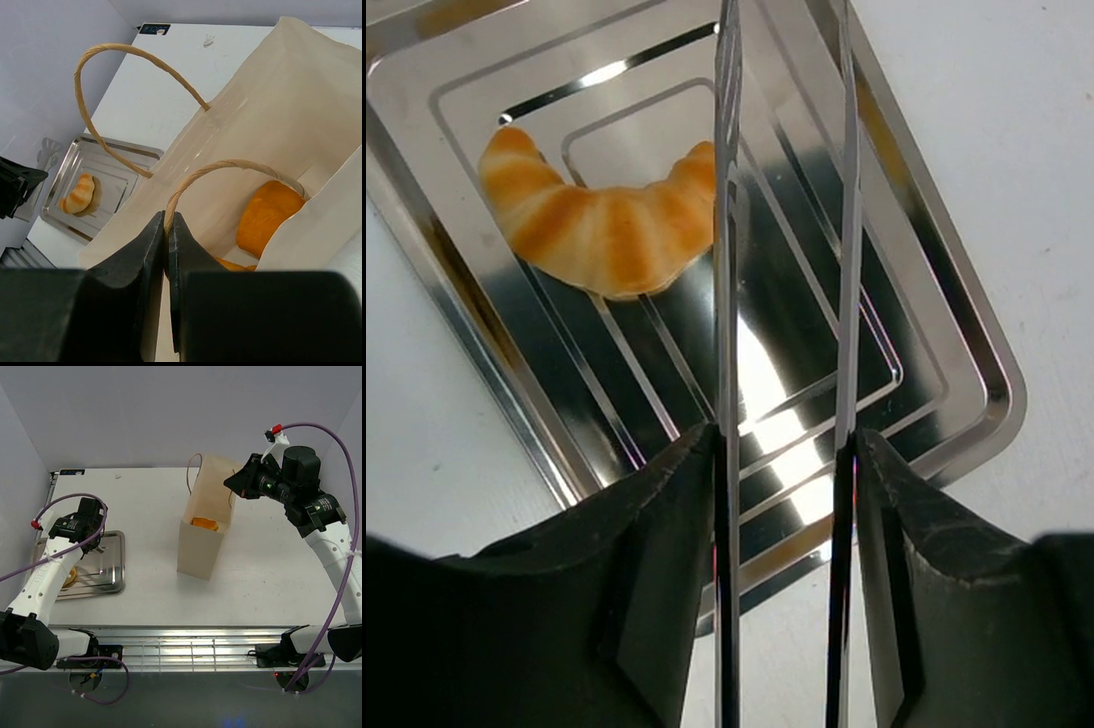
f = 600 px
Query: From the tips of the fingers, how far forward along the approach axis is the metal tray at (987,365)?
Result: roughly 0.147 metres
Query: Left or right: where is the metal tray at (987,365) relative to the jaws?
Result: right
